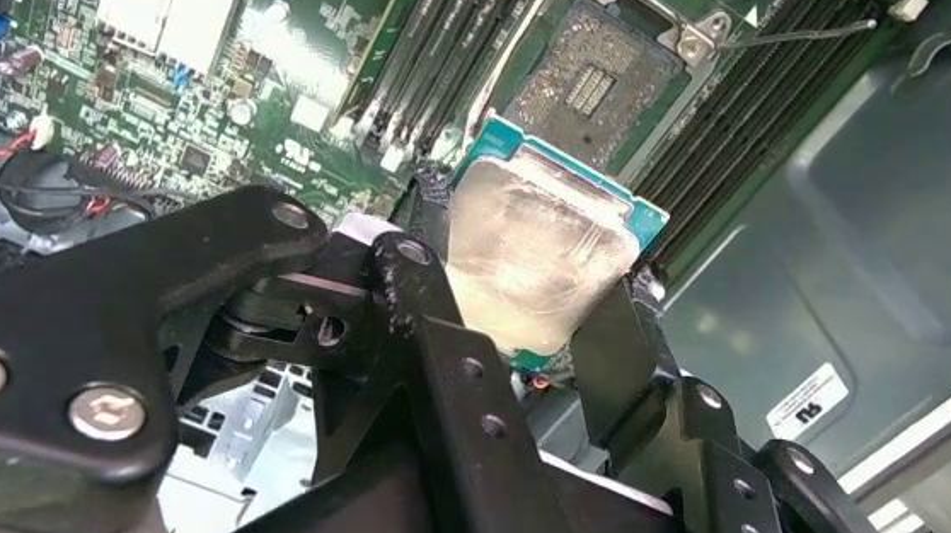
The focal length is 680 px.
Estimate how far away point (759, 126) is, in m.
0.280
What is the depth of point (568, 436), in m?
0.360
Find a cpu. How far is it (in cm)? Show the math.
Location: (542, 252)
Opposite edges: (449, 203), (601, 295)
Apparent size = √((601 - 449)² + (295 - 203)²) = 178 px
Real size ≈ 4.0 cm
Distance from the camera = focal length · real size / apparent size = 680 · 4.0 / 178 = 15.3 cm
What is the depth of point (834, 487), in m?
0.109
